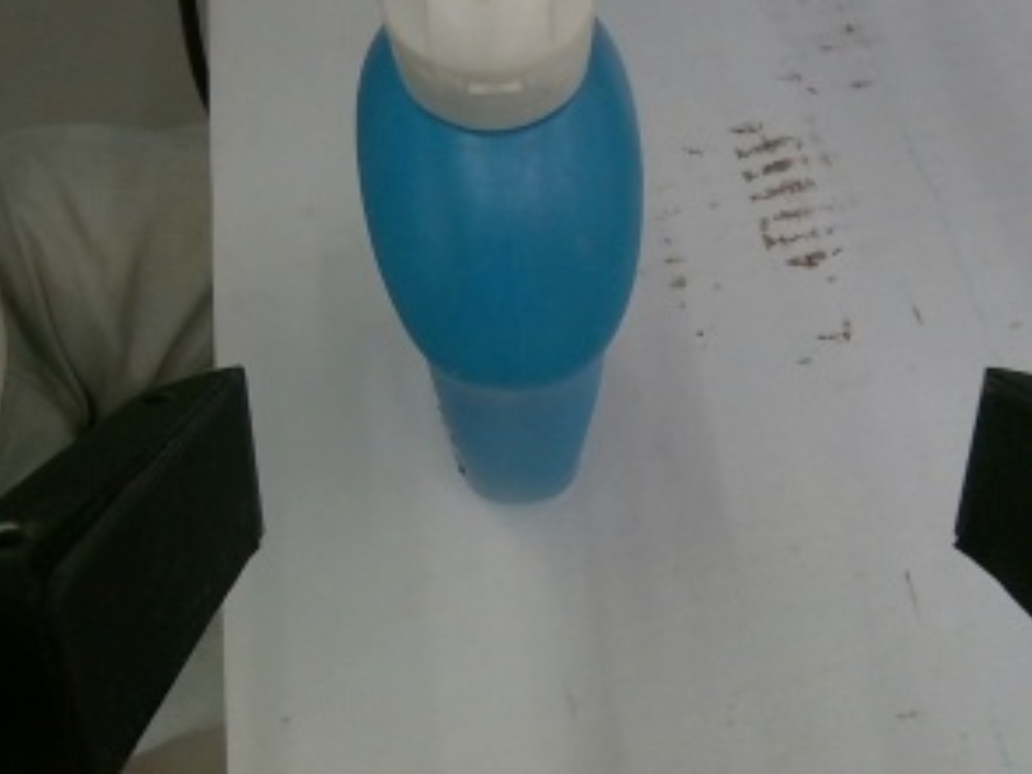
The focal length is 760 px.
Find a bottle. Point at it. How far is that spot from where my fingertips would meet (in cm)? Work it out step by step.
Where the fingertips would meet: at (597, 411), depth ≈ 11.2 cm
Bottle: at (498, 145), depth ≈ 12.2 cm
Ahead = object depth - fingertip depth = 12.2 - 11.2 = 1.0 cm
Right of the fingertips ≈ -1.5 cm
Down from the fingertips ≈ -4.2 cm
Distance = sqrt(ahead^2 + right^2 + down^2) = sqrt(1.0^2 + (-1.5)^2 + (-4.2)^2) = 4.6 cm
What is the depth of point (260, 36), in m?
0.348
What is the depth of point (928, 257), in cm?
31.0
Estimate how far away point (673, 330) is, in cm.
29.9
